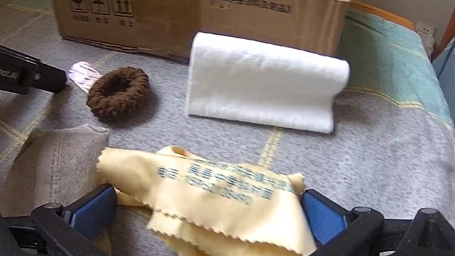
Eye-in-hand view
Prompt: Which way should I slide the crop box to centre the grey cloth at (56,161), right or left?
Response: left

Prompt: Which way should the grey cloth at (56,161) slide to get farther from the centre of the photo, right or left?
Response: left

